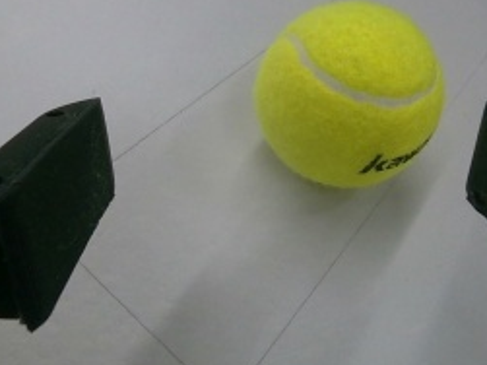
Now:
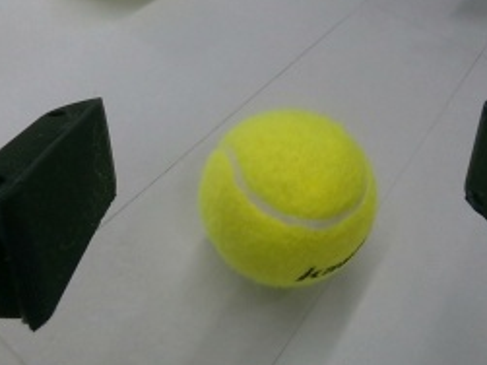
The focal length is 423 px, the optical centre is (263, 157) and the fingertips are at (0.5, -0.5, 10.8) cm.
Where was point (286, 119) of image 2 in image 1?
[351, 4]
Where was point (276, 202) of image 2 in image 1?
[346, 77]
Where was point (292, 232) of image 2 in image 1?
[362, 109]
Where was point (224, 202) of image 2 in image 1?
[288, 83]
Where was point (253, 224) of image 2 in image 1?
[320, 101]
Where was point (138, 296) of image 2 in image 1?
[189, 198]
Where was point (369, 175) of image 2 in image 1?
[438, 64]
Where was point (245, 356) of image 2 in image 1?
[302, 257]
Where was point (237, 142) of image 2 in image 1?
[301, 26]
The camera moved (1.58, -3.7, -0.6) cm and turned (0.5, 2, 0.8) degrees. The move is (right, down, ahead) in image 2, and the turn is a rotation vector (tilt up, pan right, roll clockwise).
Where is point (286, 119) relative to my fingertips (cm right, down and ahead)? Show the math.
Same point in image 1: (351, 4)
Lens distortion: small
Corrected for the turn = (351, 4) rotated by (-0.5, -2, -0.8) degrees = (333, 8)
Disparity in y = 8 − 119 = -111 px
Pixels from centre = 8 − 157 = -149 px
Depth = (focal length × move down − pixels from centre × move ahead) / disparity = (423 × (-3.7) − (-149) × (-0.6)) / (-111) = (-1565.1 − 89.4) / (-111) = -1654.5 / (-111) = 14.9 cm
Right of the camera = (x − centre x) × depth / focal length = (286 − 263) × 14.9 / 423 = 0.8 cm
Down from the camera = (y − centre y) × depth / focal length = (119 − 157) × 14.9 / 423 = -1.3 cm
Offset = (right, down, depth) − fingertips = (0.8, -1.3, 14.9) − (0.5, -0.5, 10.8) = (0.3, -0.8, 4.1) cm
Between the fingers? no
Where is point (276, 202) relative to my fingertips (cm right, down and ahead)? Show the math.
Same point in image 1: (346, 77)
Lens distortion: small
Corrected for the turn = (346, 77) rotated by (-0.5, -2, -0.8) degrees = (330, 80)
Disparity in y = 80 − 202 = -122 px
Pixels from centre = 80 − 157 = -77 px
Depth = (focal length × move down − pixels from centre × move ahead) / disparity = (423 × (-3.7) − (-77) × (-0.6)) / (-122) = (-1565.1 − 46.2) / (-122) = -1611.3 / (-122) = 13.2 cm
Right of the camera = (x − centre x) × depth / focal length = (276 − 263) × 13.2 / 423 = 0.4 cm
Down from the camera = (y − centre y) × depth / focal length = (202 − 157) × 13.2 / 423 = 1.4 cm
Offset = (right, down, depth) − fingertips = (0.4, 1.4, 13.2) − (0.5, -0.5, 10.8) = (-0.1, 1.9, 2.4) cm
Between the fingers? no
